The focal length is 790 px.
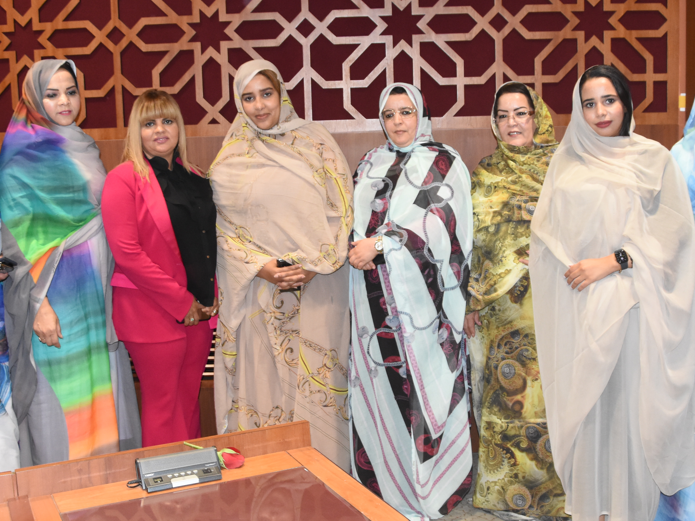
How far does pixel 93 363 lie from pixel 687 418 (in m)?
1.97

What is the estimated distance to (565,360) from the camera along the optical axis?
2.62 meters

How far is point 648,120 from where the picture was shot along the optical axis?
3.67 metres

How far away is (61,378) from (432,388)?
4.30 feet

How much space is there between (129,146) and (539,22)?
198 cm

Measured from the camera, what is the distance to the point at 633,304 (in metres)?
2.50

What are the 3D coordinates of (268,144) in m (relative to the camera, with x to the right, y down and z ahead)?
(-0.29, -0.44, 2.97)

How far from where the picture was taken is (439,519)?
303 cm

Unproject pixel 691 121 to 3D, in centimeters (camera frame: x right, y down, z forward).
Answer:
(115, -46, 264)

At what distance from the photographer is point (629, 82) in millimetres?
3595

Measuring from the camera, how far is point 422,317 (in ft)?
9.58

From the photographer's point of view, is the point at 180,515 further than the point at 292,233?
No

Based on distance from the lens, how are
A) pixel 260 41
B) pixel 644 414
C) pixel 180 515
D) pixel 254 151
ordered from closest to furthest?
1. pixel 180 515
2. pixel 644 414
3. pixel 254 151
4. pixel 260 41

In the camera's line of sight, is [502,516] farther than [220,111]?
No

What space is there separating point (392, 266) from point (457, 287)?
265 mm

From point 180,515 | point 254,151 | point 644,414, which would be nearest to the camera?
point 180,515

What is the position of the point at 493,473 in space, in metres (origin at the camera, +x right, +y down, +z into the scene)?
(0.55, 0.81, 3.02)

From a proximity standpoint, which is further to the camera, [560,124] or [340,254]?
[560,124]

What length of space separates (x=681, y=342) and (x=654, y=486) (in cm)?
47

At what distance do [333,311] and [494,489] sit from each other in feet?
2.99

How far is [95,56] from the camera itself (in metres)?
3.62

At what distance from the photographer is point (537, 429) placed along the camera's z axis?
2.93 metres

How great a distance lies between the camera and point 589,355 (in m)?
2.52
